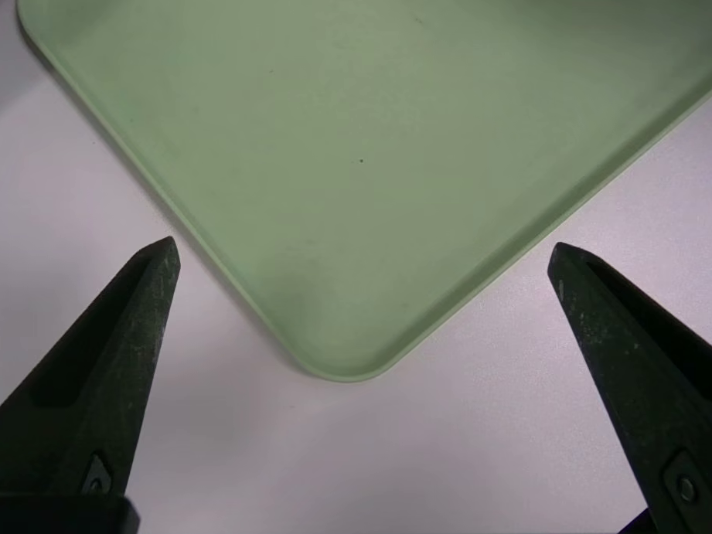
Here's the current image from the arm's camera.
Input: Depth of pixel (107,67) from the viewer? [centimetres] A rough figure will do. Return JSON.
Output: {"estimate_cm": 25}
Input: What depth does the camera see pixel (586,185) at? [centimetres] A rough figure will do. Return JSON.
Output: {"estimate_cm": 26}
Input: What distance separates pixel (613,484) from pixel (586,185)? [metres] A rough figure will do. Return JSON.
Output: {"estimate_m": 0.15}
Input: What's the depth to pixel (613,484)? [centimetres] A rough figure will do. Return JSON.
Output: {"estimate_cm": 26}
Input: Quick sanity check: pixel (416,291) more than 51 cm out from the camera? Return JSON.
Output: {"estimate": false}
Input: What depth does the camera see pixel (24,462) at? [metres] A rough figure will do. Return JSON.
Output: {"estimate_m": 0.06}
